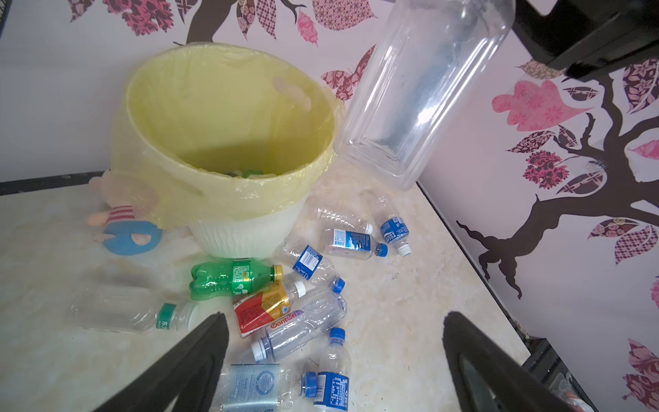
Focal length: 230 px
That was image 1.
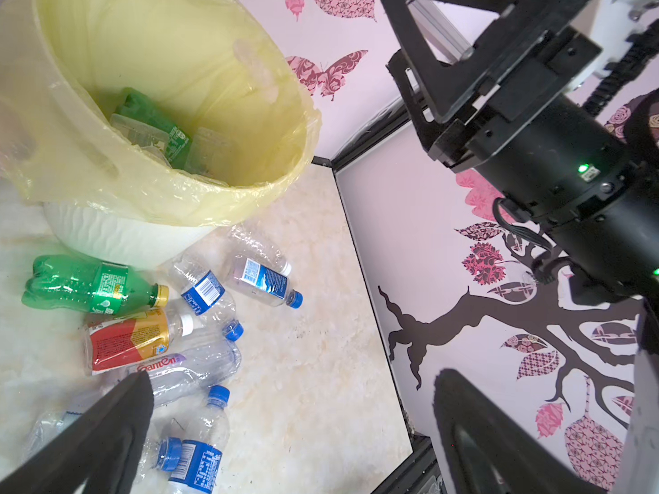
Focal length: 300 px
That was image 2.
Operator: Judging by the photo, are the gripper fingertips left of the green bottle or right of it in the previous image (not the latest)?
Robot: right
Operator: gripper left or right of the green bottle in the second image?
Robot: right
